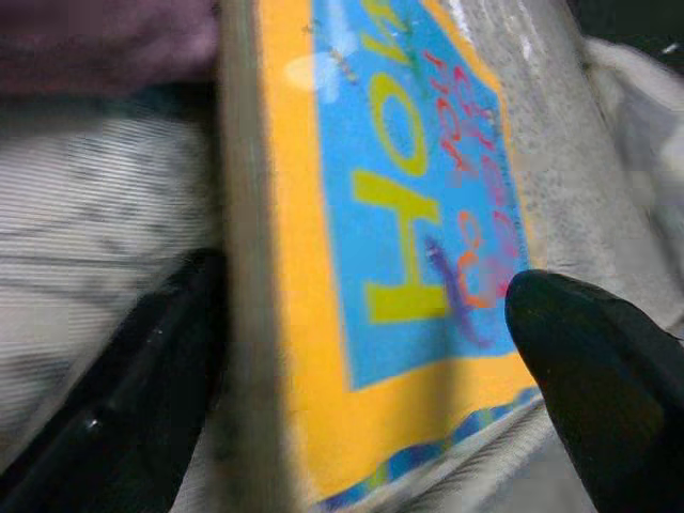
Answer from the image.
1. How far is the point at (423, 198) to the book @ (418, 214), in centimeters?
Around 0.8cm, point to point.
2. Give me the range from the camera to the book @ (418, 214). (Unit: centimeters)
Roughly 12.0cm.
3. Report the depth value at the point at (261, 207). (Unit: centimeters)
Approximately 8.1cm.
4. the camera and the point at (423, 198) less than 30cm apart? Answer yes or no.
yes
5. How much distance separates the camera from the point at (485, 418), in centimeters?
12.0cm from the camera.
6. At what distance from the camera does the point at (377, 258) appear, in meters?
Approximately 0.100m.
